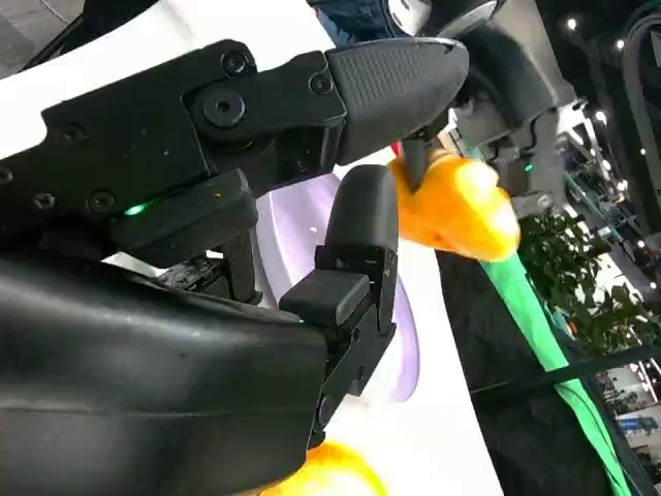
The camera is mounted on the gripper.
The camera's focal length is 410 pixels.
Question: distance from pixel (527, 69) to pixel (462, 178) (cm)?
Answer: approximately 6.7 cm

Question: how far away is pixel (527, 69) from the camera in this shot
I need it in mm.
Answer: approximately 218 mm

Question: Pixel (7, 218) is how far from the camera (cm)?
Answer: approximately 6.4 cm

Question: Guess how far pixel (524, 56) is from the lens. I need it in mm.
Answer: approximately 219 mm

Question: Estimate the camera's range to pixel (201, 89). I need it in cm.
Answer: approximately 7.2 cm

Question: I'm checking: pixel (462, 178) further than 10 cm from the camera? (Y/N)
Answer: Y

